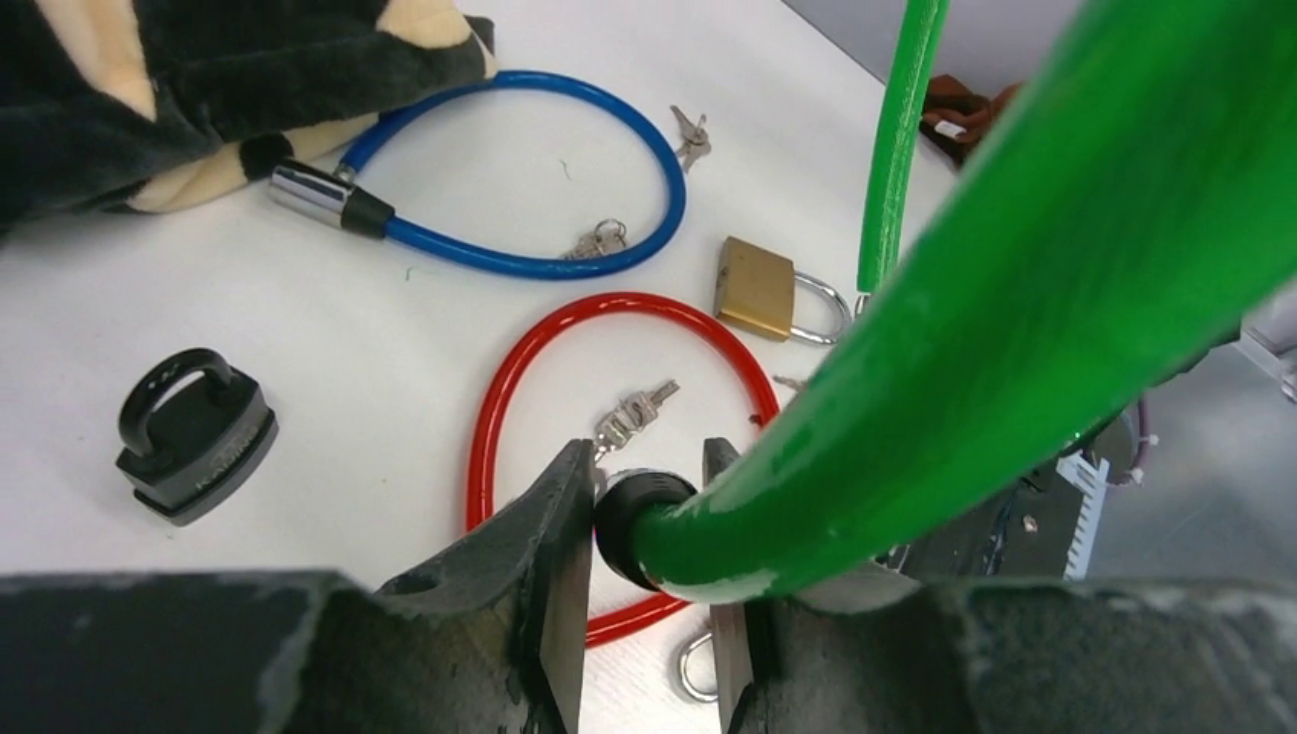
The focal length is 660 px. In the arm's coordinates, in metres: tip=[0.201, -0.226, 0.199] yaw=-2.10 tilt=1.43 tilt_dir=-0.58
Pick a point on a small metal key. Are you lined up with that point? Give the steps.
Small metal key: pixel (632, 413)
Going straight down, the gripper lands at: (521, 614)
Gap right in the image ≈ 0.051 m
Gap up in the image ≈ 0.110 m
Image right, in the arm's axes = (cos(yaw), sin(yaw)) = (cos(-2.10), sin(-2.10)) = (-0.505, -0.863)
Image up, in the arm's axes = (-sin(yaw), cos(yaw)) = (0.863, -0.505)
Move = gap right · image right + gap up · image up = 0.051 · (-0.505, -0.863) + 0.110 · (0.863, -0.505) = (0.069, -0.100) m
Target = tip + move = (0.201, -0.226) + (0.069, -0.100) = (0.270, -0.326) m
Distance to move = √(0.069² + (-0.100)²) = 0.121 m
Lined up (within 0.02 m)? 0.121 ≥ 0.02, so no
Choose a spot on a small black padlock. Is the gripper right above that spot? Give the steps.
Small black padlock: pixel (201, 436)
Going straight down, the gripper lands at: (521, 614)
Gap right in the image ≈ -0.134 m
Gap up in the image ≈ 0.048 m
Image right, in the arm's axes = (cos(yaw), sin(yaw)) = (cos(-2.10), sin(-2.10)) = (-0.505, -0.863)
Image up, in the arm's axes = (-sin(yaw), cos(yaw)) = (0.863, -0.505)
Move = gap right · image right + gap up · image up = -0.134 · (-0.505, -0.863) + 0.048 · (0.863, -0.505) = (0.109, 0.091) m
Target = tip + move = (0.201, -0.226) + (0.109, 0.091) = (0.310, -0.135) m
Distance to move = √(0.109² + 0.091²) = 0.142 m
Lined up (within 0.02 m)? 0.142 ≥ 0.02, so no
